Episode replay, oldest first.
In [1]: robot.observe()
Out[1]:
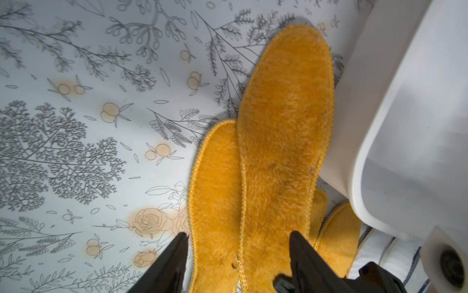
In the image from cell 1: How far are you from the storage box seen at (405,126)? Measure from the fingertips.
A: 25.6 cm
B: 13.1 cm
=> A
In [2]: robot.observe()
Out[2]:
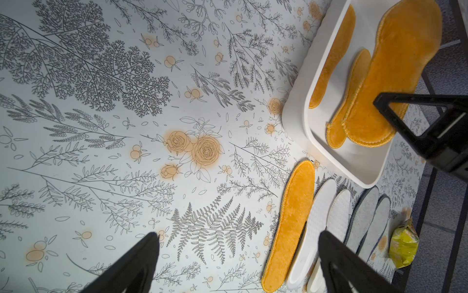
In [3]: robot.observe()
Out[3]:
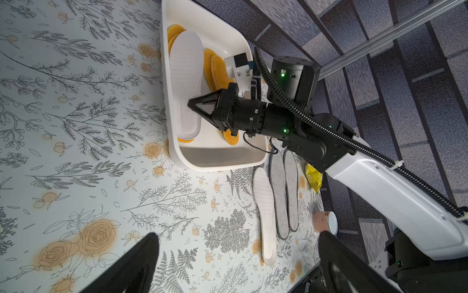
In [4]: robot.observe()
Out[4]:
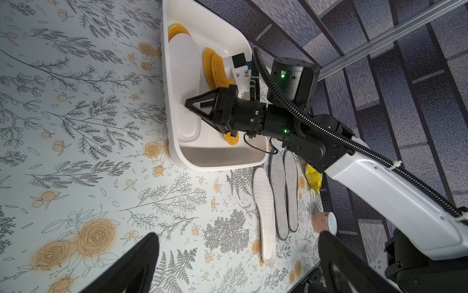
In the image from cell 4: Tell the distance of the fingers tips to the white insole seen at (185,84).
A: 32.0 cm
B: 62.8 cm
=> A
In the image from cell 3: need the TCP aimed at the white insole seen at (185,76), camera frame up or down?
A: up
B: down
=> A
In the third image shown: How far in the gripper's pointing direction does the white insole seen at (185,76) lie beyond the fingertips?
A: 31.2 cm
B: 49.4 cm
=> A
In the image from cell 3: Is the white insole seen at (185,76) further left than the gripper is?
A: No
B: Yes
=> B
